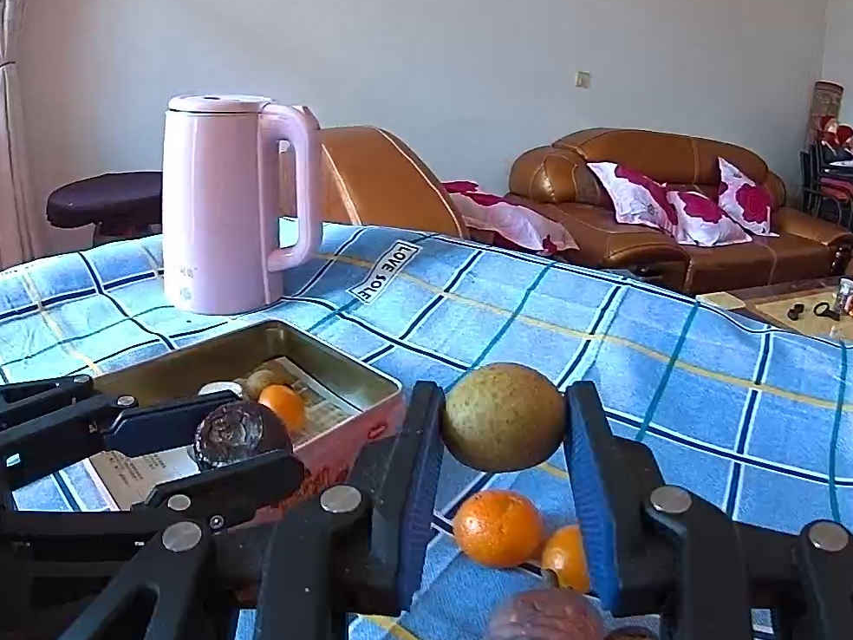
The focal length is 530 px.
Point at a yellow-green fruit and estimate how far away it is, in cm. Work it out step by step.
Position in the image: (504, 419)
Endpoints: (444, 417), (564, 417)
Span in the image = 564 − 444 = 120 px
True span ≈ 2.5 cm
Distance from the camera = focal length × true span / span in the image = 530 × 2.5 / 120 = 11.0 cm
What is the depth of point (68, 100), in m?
1.679
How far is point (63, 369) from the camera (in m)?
0.334
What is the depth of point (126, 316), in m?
0.444
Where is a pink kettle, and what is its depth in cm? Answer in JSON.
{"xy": [220, 215], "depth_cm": 47.4}
